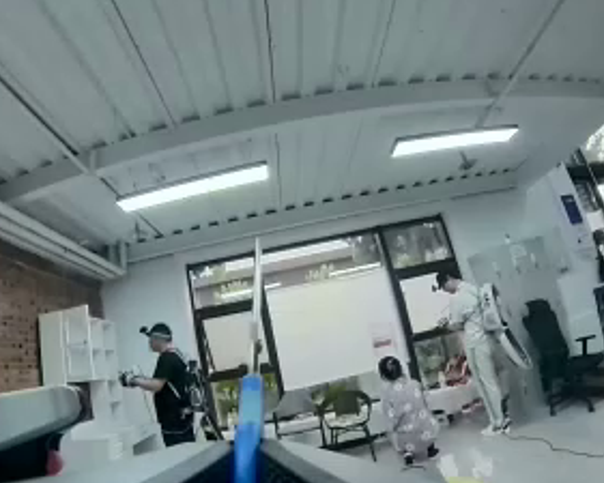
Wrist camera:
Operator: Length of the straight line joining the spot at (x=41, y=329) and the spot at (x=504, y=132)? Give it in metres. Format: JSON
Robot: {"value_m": 4.3}
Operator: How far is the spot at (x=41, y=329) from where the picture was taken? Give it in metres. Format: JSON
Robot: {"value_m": 2.2}
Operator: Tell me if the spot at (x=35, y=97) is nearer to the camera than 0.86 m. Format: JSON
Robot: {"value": false}
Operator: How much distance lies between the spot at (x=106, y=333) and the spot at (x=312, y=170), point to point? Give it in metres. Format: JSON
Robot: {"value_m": 2.8}
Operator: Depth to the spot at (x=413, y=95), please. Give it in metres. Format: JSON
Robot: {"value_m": 2.3}
